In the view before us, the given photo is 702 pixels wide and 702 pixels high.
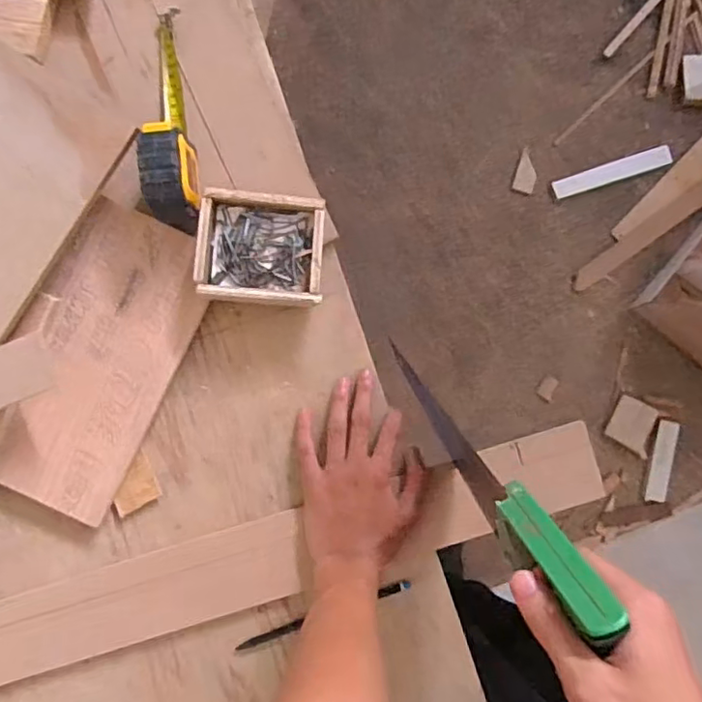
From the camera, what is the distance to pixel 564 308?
4.349 feet

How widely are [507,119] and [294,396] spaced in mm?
1045

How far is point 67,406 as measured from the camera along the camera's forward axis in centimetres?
53.5

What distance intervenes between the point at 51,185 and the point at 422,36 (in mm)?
1094

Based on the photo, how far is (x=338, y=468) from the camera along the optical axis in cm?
52.2

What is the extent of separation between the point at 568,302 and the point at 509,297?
5.18 inches

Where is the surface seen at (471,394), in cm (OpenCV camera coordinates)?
(27.1, 9.7, 133.5)

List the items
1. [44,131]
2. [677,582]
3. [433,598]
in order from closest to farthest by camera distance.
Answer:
[44,131]
[433,598]
[677,582]

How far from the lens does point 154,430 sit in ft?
1.808

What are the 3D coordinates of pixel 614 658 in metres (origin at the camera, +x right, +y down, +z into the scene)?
(0.129, 0.150, 0.292)

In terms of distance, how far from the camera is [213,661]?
538 millimetres

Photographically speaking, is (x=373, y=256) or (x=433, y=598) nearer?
(x=433, y=598)

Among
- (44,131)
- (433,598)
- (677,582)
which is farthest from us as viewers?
(677,582)

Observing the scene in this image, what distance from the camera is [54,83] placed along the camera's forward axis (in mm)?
510

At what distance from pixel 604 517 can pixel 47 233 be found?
1.206m

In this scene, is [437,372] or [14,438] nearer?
[14,438]

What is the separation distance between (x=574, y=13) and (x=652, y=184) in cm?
43.0

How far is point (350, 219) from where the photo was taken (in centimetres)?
136.2

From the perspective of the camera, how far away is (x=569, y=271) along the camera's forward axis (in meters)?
1.325

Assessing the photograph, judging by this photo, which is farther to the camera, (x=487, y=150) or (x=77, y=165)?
(x=487, y=150)

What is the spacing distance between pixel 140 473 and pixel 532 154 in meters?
1.117

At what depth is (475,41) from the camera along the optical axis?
1.341 m

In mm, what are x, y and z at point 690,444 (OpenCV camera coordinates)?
(742, 204, 1301)
